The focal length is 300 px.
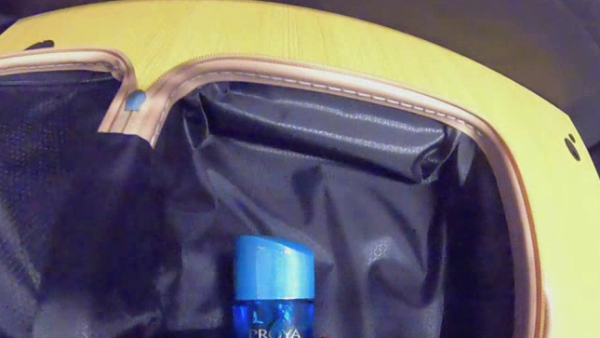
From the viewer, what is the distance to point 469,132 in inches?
7.08

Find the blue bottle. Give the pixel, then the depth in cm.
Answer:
(273, 335), 10.8 cm

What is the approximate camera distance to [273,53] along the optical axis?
269 millimetres

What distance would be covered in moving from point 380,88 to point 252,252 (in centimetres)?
12.2

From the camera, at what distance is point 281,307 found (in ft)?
0.374

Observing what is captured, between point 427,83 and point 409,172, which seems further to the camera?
point 427,83

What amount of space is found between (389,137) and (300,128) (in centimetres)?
5.6

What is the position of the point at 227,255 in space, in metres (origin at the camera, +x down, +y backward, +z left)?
(0.052, -0.149, 0.038)

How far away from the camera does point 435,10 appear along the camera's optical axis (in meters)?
0.293

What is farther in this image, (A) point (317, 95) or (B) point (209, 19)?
(B) point (209, 19)

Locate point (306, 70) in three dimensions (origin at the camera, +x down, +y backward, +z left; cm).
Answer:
(-6.1, -15.3, -0.5)

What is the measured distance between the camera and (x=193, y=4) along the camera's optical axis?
27.2 cm

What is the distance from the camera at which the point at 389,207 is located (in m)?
0.192

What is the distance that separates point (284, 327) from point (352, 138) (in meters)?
0.123

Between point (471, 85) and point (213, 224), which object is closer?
point (213, 224)

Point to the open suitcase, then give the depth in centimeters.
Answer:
(326,177), 18.8 centimeters

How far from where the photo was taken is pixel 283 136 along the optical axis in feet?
0.568

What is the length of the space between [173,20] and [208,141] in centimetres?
19.7

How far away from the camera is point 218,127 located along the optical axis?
169 millimetres
